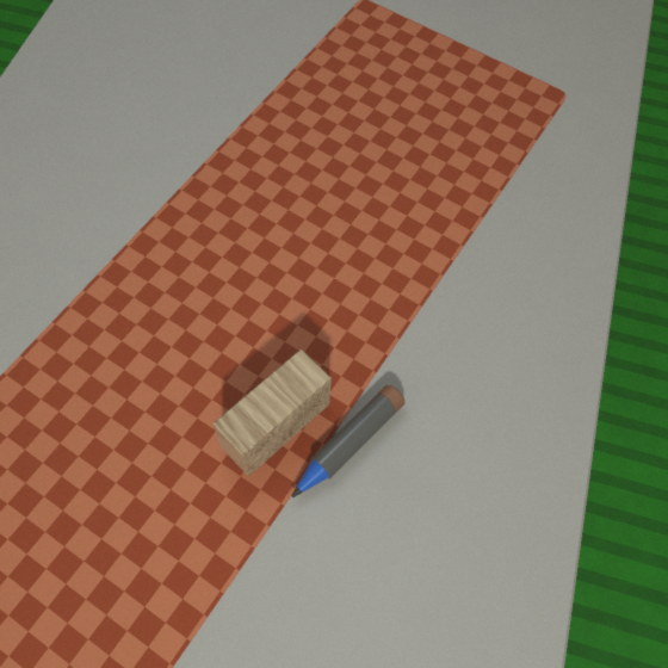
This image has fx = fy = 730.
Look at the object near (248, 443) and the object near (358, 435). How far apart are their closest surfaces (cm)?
2.0
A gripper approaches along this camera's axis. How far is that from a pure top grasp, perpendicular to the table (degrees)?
27
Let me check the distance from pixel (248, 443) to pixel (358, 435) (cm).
7.6
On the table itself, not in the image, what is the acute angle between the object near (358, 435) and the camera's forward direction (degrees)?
41
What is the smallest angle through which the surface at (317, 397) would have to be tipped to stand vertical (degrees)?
1
